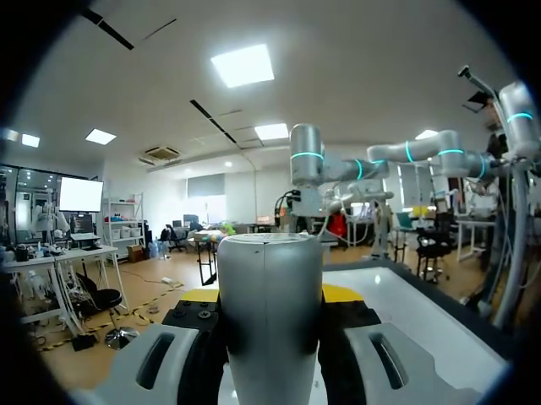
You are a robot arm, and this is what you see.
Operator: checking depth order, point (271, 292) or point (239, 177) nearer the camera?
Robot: point (271, 292)
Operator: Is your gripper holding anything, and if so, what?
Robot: Apparently a smooth silver-grey cylinder
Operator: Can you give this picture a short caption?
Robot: Wide-angle wrist view of a robotics lab
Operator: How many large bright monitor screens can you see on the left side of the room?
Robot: There is one large bright screen on the left.
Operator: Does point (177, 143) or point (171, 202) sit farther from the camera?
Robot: point (171, 202)
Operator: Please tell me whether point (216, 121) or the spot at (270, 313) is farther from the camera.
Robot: point (216, 121)
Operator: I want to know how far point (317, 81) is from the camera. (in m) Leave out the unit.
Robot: 1.80
